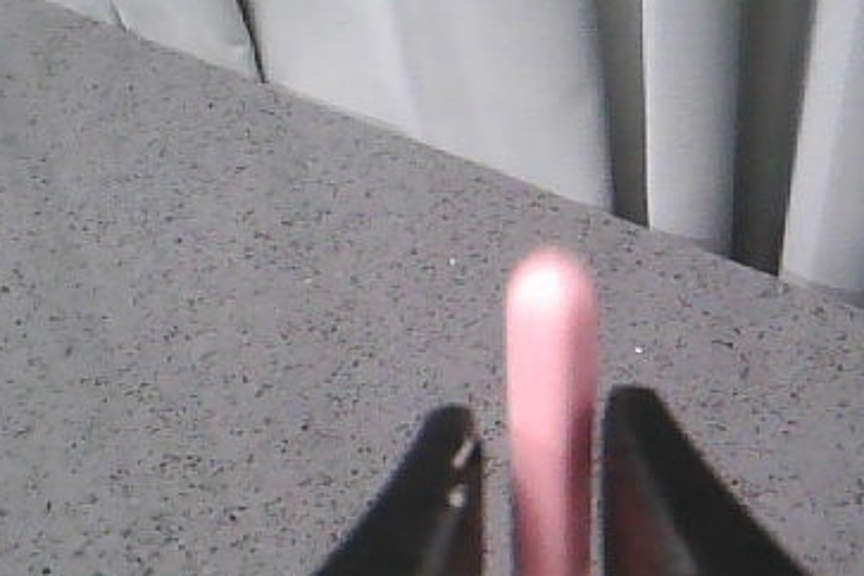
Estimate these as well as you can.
Q: how much to move the arm left or right and up or down so it lines up with the pale pink chopstick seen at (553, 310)
Give it in inches. Roughly is fine. Reply in plain English.
A: Approximately 0 inches to the left and 1 inch up.
